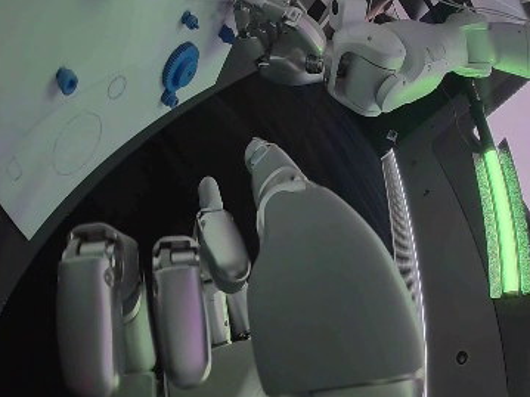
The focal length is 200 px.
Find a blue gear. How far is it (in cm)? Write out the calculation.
Pixel: (180, 68)
Endpoints: (164, 102), (193, 44)
Span in the image = √((193 - 164)² + (102 - 44)²) = 65 px
True span ≈ 7.7 cm
Depth = focal length × true span / span in the image = 200 × 7.7 / 65 = 23.7 cm
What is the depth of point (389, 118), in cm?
209.3
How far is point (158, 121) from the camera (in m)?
0.291
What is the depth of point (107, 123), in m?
0.171
